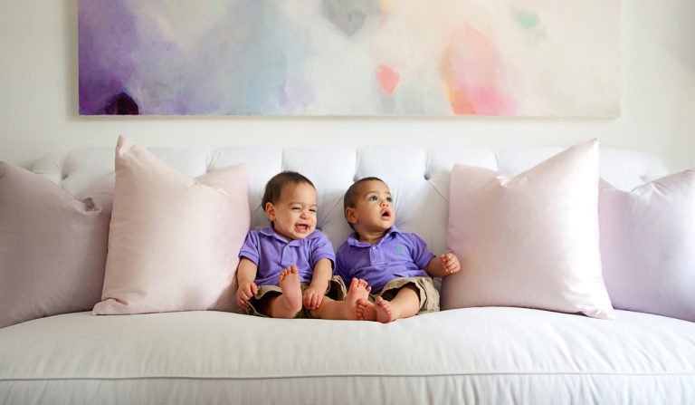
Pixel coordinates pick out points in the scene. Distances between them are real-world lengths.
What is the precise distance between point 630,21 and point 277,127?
1532 mm

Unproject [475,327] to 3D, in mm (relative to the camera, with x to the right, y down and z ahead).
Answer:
(294, 287, 1267)

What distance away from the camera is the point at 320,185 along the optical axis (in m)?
1.92

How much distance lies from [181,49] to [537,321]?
165cm

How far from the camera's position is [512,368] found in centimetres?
114

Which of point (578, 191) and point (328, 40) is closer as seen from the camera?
point (578, 191)

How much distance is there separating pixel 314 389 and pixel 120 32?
1.69 meters

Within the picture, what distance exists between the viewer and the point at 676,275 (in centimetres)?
153

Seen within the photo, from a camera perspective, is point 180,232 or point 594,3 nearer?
point 180,232

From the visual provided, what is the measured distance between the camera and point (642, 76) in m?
2.31

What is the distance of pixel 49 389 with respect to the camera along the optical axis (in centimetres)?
112

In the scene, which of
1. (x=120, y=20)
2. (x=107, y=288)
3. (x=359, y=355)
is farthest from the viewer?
(x=120, y=20)

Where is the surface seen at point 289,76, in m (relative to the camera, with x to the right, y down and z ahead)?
(-0.23, -0.50, 2.19)

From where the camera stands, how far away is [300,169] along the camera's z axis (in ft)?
6.36

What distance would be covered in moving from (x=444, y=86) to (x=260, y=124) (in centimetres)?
76

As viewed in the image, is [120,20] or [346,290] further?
[120,20]

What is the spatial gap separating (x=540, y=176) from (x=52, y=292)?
142cm

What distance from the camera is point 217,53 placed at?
2172 mm

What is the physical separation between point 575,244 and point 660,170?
723mm

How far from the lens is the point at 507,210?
5.28ft

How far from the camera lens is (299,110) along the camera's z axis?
2.19 m

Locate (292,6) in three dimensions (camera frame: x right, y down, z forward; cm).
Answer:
(-22, -78, 219)

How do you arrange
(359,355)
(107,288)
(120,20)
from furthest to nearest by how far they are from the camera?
1. (120,20)
2. (107,288)
3. (359,355)
